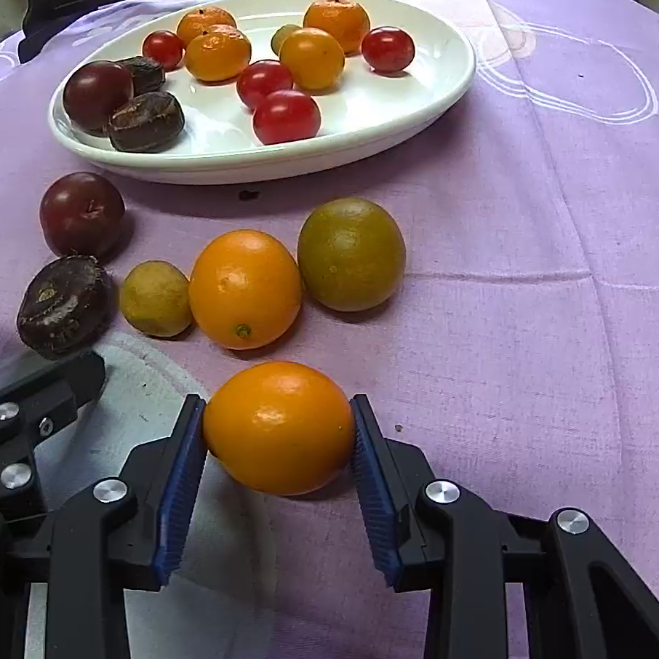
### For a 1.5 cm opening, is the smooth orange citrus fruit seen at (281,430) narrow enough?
no

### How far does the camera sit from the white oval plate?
23.2 cm

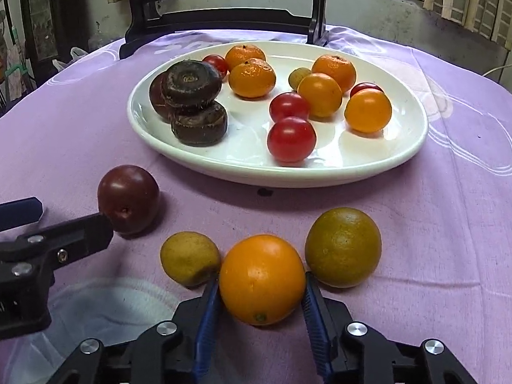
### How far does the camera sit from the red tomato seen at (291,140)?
15.3 cm

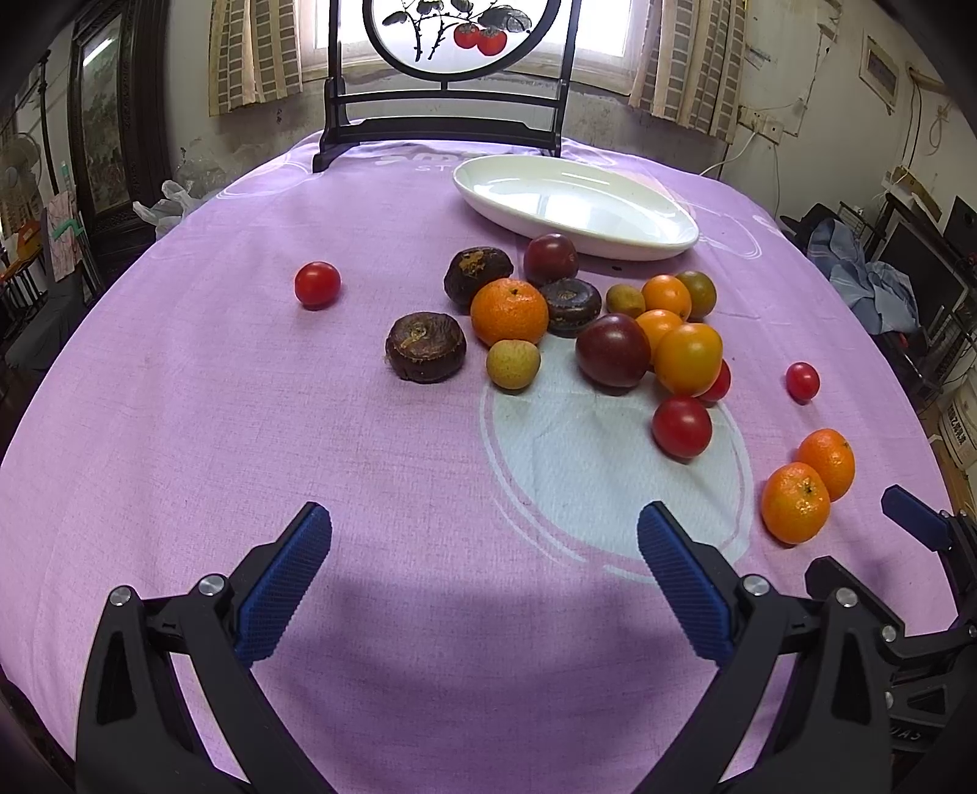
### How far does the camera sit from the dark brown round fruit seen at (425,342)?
18.5 cm

